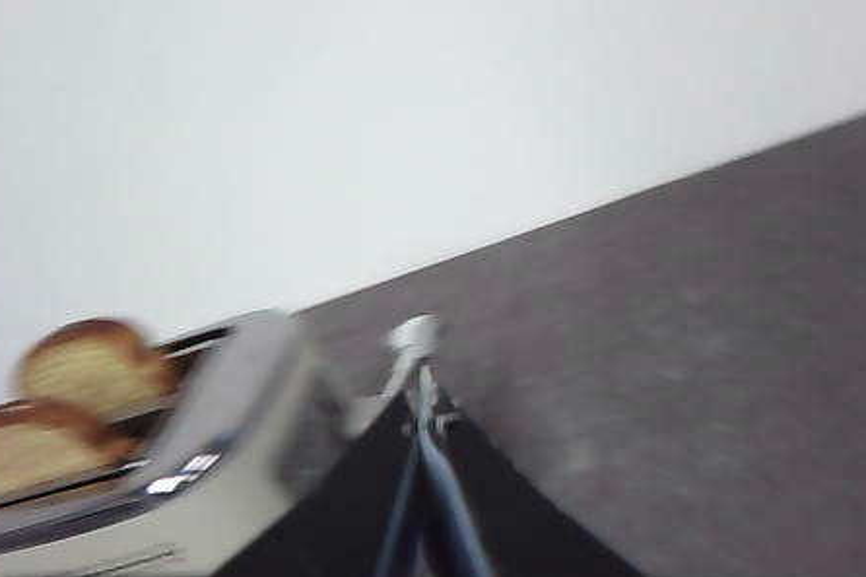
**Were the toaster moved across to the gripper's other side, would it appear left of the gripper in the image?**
No.

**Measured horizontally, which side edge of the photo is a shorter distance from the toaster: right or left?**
Left.

